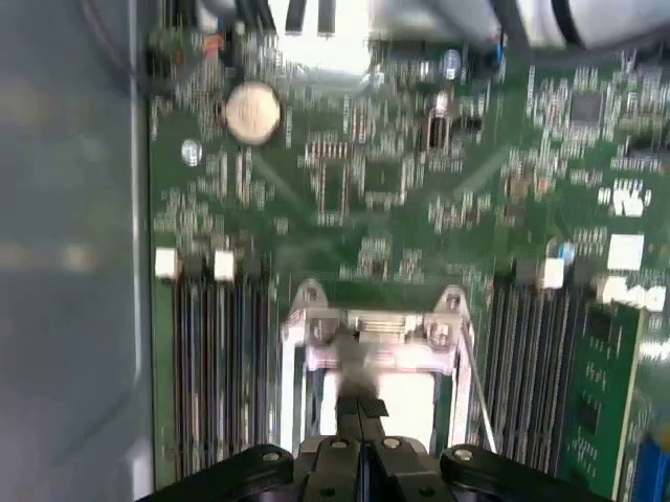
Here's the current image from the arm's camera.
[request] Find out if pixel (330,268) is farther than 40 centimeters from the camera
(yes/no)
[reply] no
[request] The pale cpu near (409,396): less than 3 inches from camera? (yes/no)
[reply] no
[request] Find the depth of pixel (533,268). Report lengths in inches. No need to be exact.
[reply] 6 inches
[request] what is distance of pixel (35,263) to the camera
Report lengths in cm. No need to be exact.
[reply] 10 centimeters
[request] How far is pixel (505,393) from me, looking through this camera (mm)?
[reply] 167 millimeters
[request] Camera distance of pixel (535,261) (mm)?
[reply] 147 millimeters
